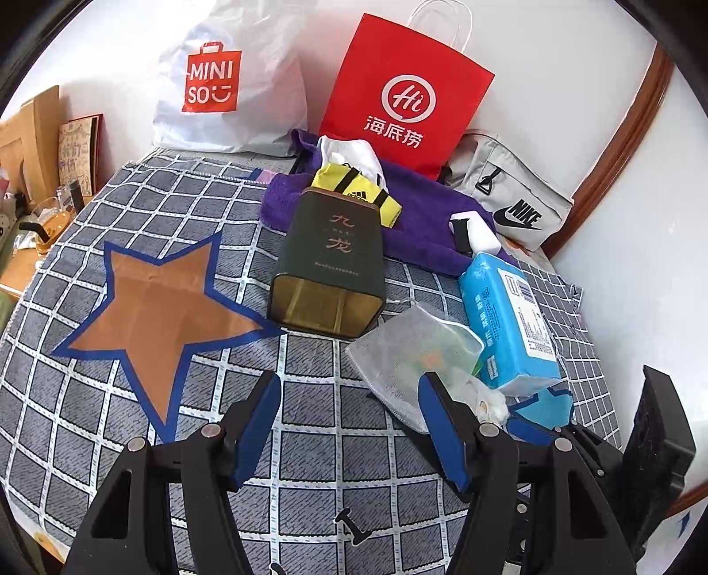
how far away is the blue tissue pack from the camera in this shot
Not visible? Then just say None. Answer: 0.236 m
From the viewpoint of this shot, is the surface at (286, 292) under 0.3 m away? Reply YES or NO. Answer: YES
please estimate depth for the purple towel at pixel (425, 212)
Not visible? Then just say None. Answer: 0.402 m
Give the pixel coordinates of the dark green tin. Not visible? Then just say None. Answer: (328, 261)
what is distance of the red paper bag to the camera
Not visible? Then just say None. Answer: 0.314 m
